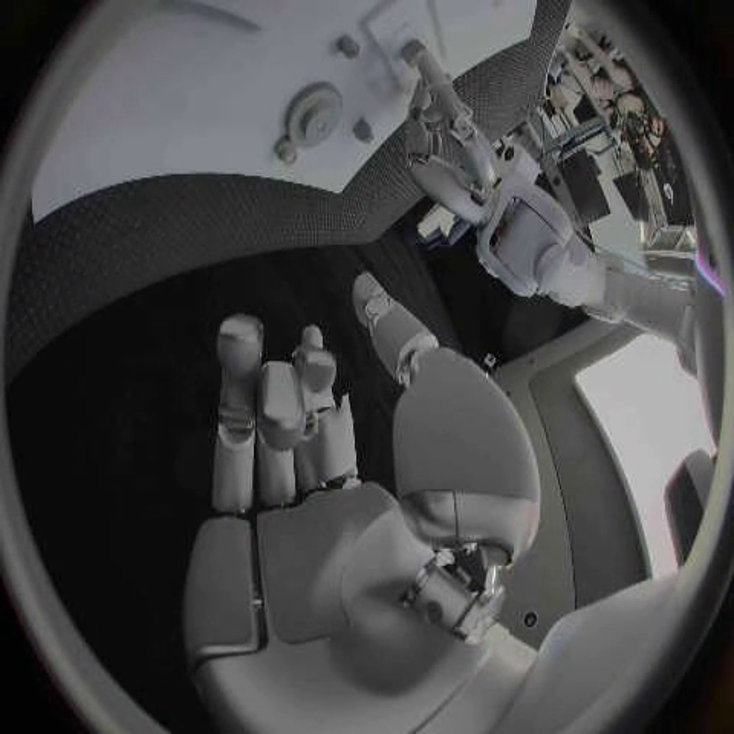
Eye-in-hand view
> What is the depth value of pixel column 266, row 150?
151 mm.
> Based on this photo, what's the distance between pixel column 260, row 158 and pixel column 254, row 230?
113 mm.
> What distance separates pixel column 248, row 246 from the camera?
277 mm.
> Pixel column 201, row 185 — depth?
131 mm.
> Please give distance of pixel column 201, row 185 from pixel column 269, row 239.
175 mm.
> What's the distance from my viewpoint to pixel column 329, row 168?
239 mm.
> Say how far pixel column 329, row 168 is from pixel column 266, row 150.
113 mm.
